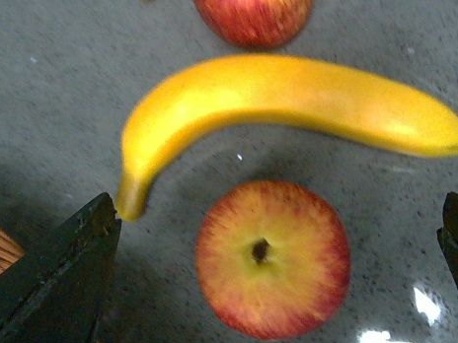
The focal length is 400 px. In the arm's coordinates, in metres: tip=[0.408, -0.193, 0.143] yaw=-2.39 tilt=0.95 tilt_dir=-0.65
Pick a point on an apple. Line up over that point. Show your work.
Apple: pixel (271, 257)
Spot straight below the gripper: (289, 229)
Gap right in the picture ≈ -0.007 m
Gap up in the picture ≈ -0.011 m
Picture right, in the arm's axes = (cos(yaw), sin(yaw)) = (cos(-2.39), sin(-2.39)) = (-0.731, -0.683)
Picture up, in the arm's axes = (-sin(yaw), cos(yaw)) = (0.683, -0.731)
Move = gap right × picture right + gap up × picture up = -0.007 × (-0.731, -0.683) + (-0.011) × (0.683, -0.731) = (-0.002, 0.013) m
New position = tip + move = (0.408, -0.193) + (-0.002, 0.013) = (0.406, -0.180) m
Distance to move = √((-0.002)² + 0.013²) = 0.013 m
Lined up to begin with (within 0.02 m)? 0.013 < 0.02, so yes
